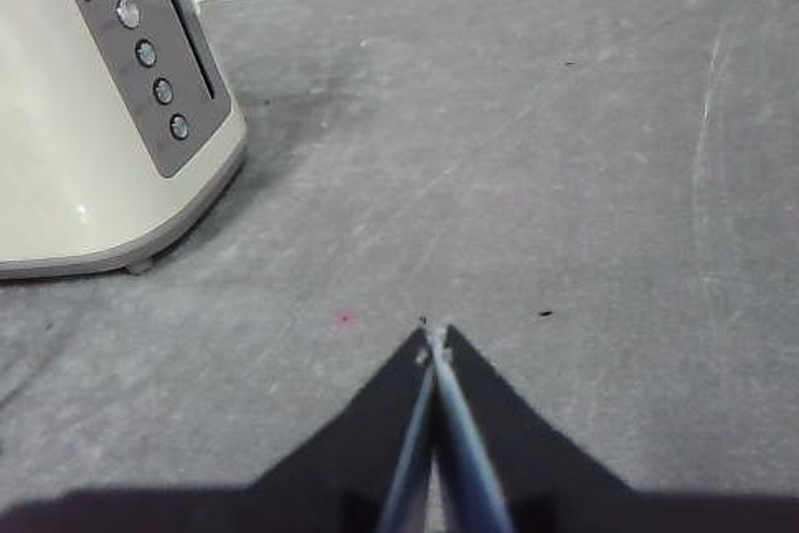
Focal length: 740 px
Robot self-check: advance 3.9 inches in gripper direction; still short of the toaster?
yes
Do we move right or left to line up with the toaster?
left
